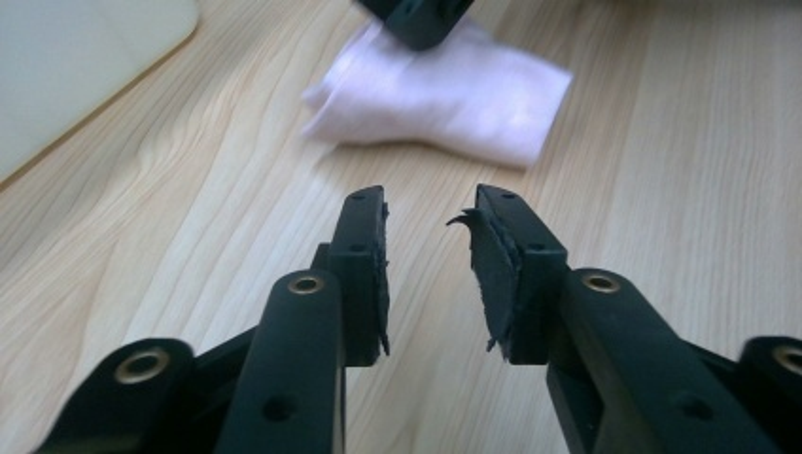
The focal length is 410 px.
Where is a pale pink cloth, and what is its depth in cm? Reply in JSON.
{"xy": [466, 97], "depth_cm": 16.4}
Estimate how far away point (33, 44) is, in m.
0.162
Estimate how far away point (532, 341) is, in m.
0.082
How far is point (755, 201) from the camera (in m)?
0.161
